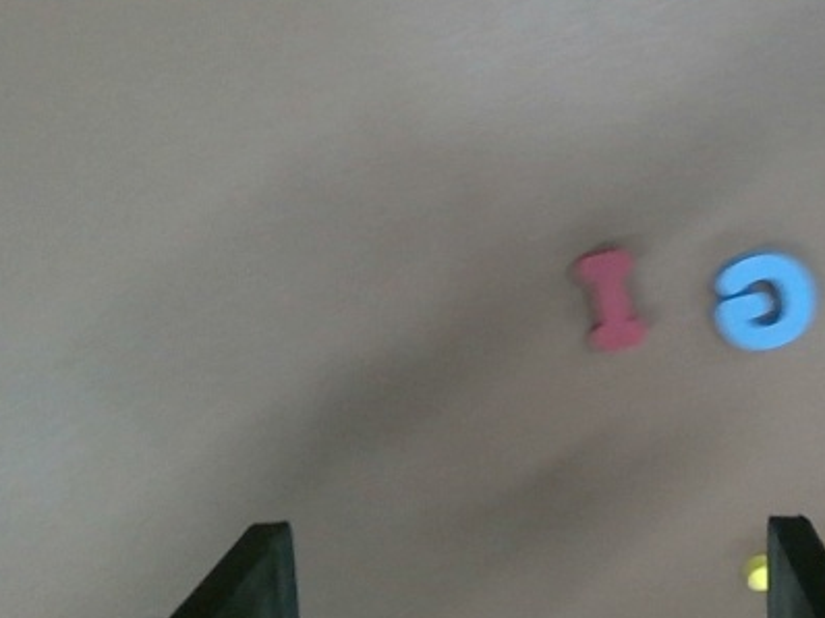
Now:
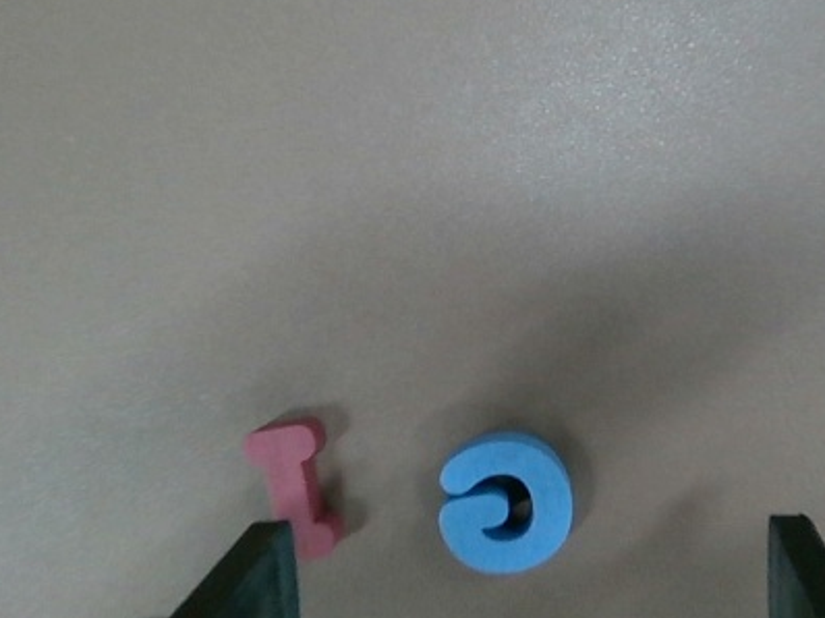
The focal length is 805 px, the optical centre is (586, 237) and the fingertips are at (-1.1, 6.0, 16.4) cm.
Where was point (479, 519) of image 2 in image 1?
[745, 313]
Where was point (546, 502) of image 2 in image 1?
[794, 296]
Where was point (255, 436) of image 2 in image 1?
[585, 261]
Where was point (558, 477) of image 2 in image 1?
[799, 277]
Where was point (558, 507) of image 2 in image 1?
[803, 298]
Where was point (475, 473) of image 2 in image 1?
[742, 280]
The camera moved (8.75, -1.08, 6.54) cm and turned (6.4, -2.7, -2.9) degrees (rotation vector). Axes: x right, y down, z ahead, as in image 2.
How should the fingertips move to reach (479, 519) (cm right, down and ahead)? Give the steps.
Match in image 1: (745, 313)
Lens distortion: small
Without the rotation = (745, 313) rotated by (-6.4, 2.7, 2.9) degrees = (782, 416)
Shift in x = 782 − 479 = 303 px
Pixels from centre = 782 − 586 = 196 px
Depth = (focal length × move right − pixels from centre × move ahead) ÷ shift = (805 × 8.75 − 196 × 6.54) ÷ 303 = (7043.75 − 1281.84) ÷ 303 = 5761.91 ÷ 303 = 19.0 cm
Right of the camera = (x − centre x) × depth ÷ focal length = (479 − 586) × 19.0 ÷ 805 = -2.5 cm
Down from the camera = (y − centre y) × depth ÷ focal length = (519 − 237) × 19.0 ÷ 805 = 6.7 cm
From the fingertips = (right, down, depth) − fingertips = (-2.5, 6.7, 19.0) − (-1.1, 6.0, 16.4) = (-1.4, 0.7, 2.6) cm
Between the fingers? no
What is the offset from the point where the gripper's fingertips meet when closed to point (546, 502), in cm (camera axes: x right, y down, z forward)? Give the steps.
Match in image 1: (794, 296)
Lens distortion: small
Without the rotation = (794, 296) rotated by (-6.4, 2.7, 2.9) degrees = (833, 401)
Shift in x = 833 − 546 = 287 px
Pixels from centre = 833 − 586 = 247 px
Depth = (focal length × move right − pixels from centre × move ahead) ÷ shift = (805 × 8.75 − 247 × 6.54) ÷ 287 = (7043.75 − 1615.38) ÷ 287 = 5428.37 ÷ 287 = 18.9 cm
Right of the camera = (x − centre x) × depth ÷ focal length = (546 − 586) × 18.9 ÷ 805 = -0.9 cm
Down from the camera = (y − centre y) × depth ÷ focal length = (502 − 237) × 18.9 ÷ 805 = 6.2 cm
From the fingertips = (right, down, depth) − fingertips = (-0.9, 6.2, 18.9) − (-1.1, 6.0, 16.4) = (0.2, 0.2, 2.5) cm
Between the fingers? no
